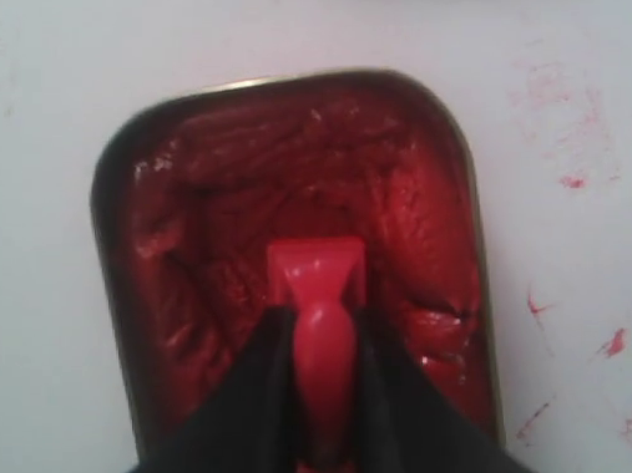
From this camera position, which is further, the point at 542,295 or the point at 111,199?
the point at 542,295

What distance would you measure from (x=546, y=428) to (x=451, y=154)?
0.08 meters

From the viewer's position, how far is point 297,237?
0.433ft

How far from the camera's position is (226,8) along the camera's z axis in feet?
0.49

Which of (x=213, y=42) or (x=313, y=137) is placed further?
(x=213, y=42)

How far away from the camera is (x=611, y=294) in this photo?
0.16 meters

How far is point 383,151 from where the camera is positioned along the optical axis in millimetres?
129

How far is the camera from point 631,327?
161 millimetres

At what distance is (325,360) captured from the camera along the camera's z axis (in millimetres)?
100

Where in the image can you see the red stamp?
(318, 274)

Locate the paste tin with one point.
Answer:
[107, 271]

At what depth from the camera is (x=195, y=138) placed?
0.415 feet

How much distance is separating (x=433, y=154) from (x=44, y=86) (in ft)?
0.32

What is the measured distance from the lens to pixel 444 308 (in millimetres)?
133

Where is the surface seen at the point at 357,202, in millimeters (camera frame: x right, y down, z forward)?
(9, -7, 132)

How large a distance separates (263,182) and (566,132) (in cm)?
7.8

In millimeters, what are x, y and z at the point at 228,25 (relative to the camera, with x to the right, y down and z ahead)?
(-21, -51, 149)

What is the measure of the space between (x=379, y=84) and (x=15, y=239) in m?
0.10
